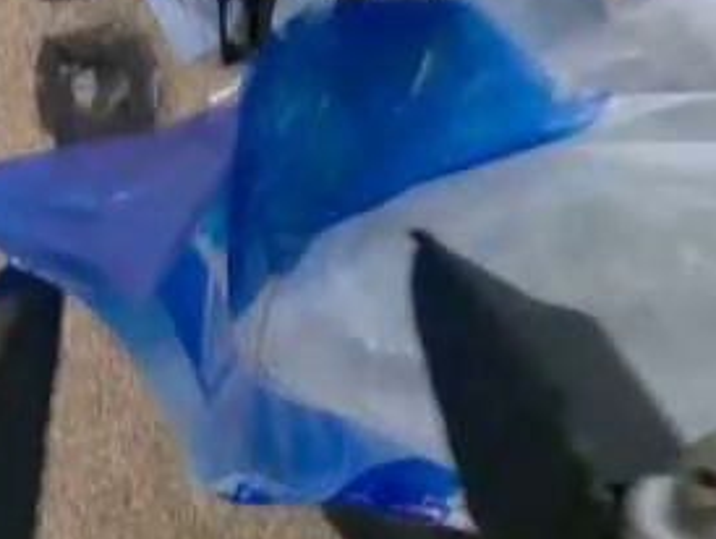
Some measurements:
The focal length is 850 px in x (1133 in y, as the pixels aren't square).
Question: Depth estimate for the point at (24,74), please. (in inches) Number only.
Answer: 15.7

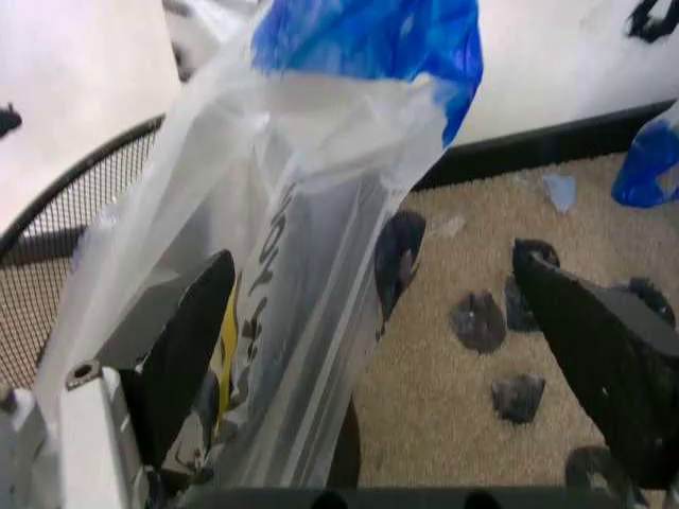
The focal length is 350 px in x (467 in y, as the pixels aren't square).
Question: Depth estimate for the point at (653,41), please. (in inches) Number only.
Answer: 15.6

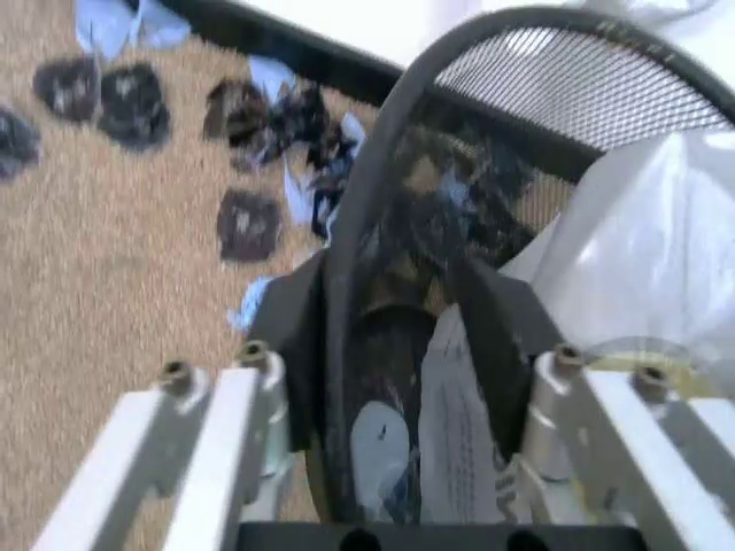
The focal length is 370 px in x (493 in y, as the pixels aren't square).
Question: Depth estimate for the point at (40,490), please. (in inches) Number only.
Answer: 11.2

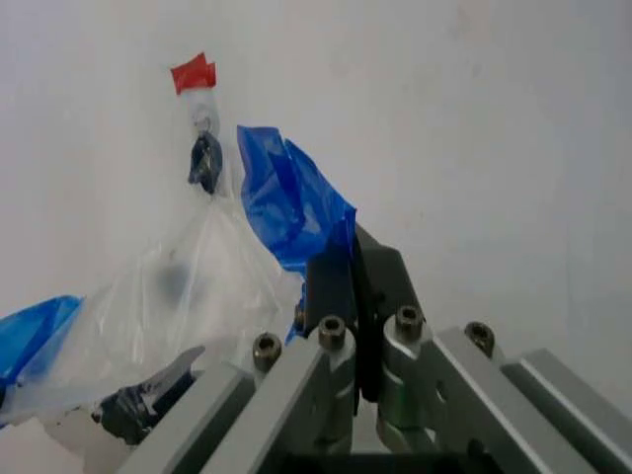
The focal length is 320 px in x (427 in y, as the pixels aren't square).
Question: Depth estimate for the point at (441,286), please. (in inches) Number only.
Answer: 17.9

